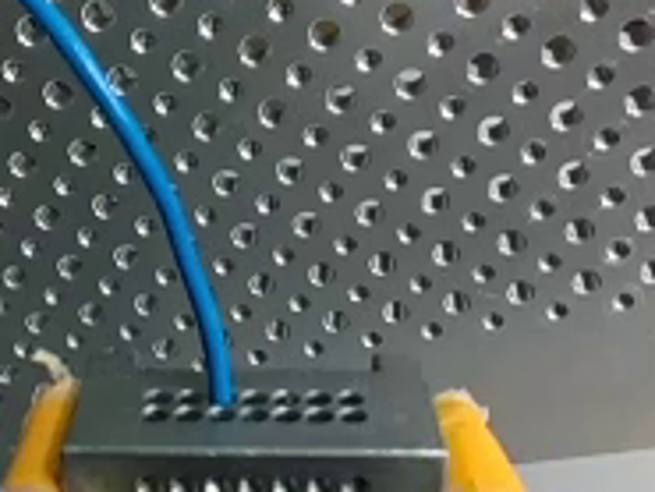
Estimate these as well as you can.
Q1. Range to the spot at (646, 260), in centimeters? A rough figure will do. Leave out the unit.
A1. 34

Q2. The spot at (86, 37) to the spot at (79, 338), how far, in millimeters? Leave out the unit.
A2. 114

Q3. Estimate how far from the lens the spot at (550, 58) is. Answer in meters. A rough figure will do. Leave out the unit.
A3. 0.30

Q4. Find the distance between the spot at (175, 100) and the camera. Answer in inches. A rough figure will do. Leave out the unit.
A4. 12

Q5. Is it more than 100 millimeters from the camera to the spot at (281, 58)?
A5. yes

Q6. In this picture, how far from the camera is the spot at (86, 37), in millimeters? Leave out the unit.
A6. 297

